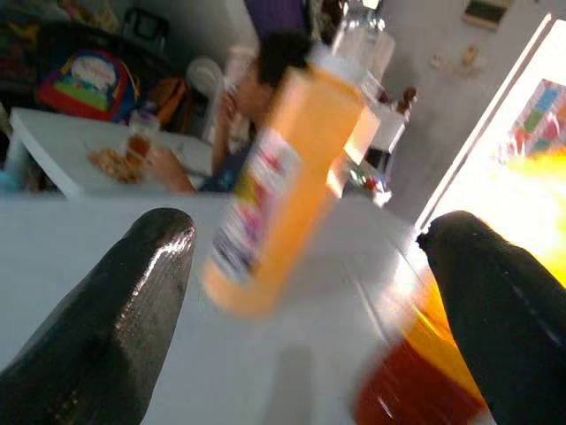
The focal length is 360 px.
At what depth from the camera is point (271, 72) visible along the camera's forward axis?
0.84 m

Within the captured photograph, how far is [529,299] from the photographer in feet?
0.21

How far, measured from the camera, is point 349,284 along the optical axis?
34.1cm

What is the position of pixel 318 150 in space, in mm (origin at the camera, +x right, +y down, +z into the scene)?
(19, -30, 188)

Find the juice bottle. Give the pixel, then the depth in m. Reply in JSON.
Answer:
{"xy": [416, 371], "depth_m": 0.170}

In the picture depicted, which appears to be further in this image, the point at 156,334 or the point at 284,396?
the point at 284,396

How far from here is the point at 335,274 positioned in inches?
13.73

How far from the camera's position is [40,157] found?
36.80 inches

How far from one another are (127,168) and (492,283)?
1013mm

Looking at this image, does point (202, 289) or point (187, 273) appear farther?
point (202, 289)

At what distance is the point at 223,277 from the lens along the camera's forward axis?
216mm

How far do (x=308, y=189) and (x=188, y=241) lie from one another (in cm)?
11.1

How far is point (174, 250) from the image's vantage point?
0.08m

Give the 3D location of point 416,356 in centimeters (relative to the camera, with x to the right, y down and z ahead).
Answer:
(6.4, 7.1, 17.1)

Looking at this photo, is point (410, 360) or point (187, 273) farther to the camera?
point (410, 360)

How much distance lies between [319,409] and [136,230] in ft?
0.52

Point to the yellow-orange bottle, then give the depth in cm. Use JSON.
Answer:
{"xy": [274, 186], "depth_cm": 19.4}

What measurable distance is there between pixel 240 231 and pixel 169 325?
0.13 metres

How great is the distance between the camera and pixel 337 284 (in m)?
0.33
